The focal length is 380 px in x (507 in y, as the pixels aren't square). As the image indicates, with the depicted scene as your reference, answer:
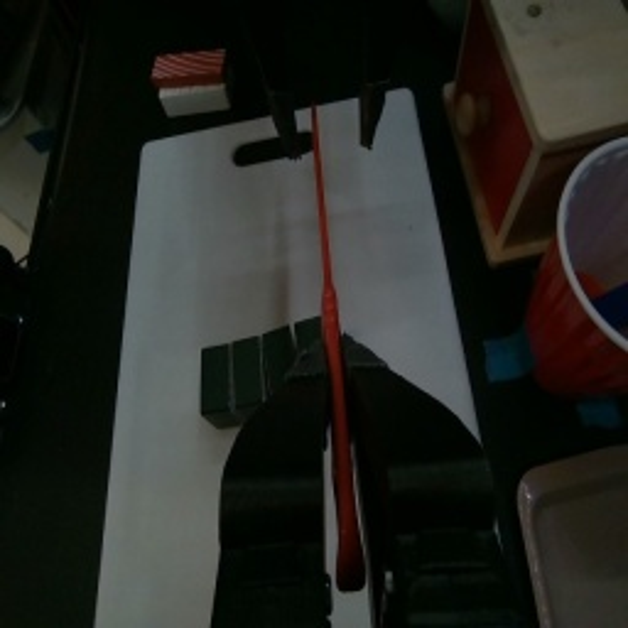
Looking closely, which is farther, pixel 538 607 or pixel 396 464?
pixel 538 607

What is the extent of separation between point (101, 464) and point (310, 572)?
0.956 feet

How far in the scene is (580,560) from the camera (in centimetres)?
24.0

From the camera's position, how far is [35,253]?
0.377 metres

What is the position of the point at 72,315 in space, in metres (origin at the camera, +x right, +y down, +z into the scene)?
(-0.224, 0.000, 0.348)

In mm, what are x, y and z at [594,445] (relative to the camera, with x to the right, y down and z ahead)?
(190, 67, 259)

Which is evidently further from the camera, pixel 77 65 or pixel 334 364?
pixel 77 65

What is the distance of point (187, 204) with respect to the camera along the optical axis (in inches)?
14.66

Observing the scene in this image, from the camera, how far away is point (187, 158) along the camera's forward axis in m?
0.392

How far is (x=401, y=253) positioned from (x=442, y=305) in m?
0.048

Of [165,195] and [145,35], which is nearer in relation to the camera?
[165,195]

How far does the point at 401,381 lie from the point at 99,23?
0.568 metres

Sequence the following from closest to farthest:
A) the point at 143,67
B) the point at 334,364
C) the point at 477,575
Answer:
the point at 477,575 → the point at 334,364 → the point at 143,67

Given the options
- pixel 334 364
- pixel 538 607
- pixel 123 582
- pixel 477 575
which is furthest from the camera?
pixel 123 582

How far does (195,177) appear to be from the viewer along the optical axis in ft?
1.254

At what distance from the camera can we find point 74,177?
0.405 metres

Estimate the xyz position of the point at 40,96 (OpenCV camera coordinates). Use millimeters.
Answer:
(-322, -190, 443)

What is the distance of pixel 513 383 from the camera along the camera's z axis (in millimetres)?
279

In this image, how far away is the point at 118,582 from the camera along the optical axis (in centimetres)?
27.0

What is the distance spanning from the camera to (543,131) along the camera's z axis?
8.98 inches

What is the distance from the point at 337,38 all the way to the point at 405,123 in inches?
4.80

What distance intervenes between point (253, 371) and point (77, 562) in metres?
0.169

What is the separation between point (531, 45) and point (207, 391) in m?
0.278
